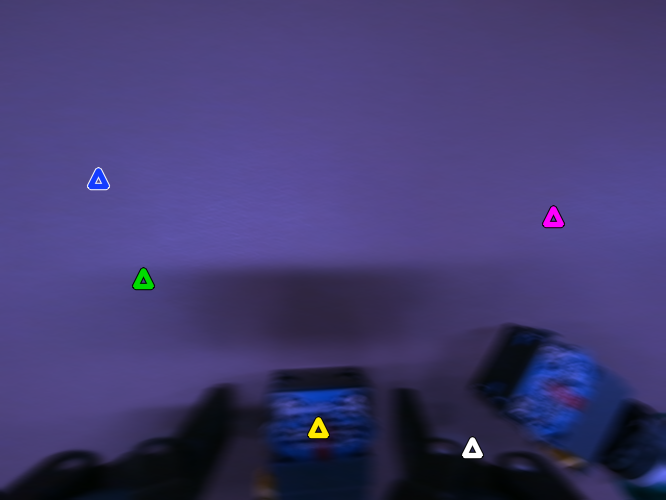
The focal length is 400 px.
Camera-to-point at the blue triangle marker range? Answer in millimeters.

about 154 millimetres

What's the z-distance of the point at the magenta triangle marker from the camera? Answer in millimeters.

about 177 millimetres

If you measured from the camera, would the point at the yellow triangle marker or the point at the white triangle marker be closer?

the point at the yellow triangle marker

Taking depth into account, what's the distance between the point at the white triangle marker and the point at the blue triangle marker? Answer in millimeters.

about 188 millimetres

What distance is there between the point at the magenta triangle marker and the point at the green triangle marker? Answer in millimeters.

about 174 millimetres

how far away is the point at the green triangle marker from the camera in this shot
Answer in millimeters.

about 156 millimetres

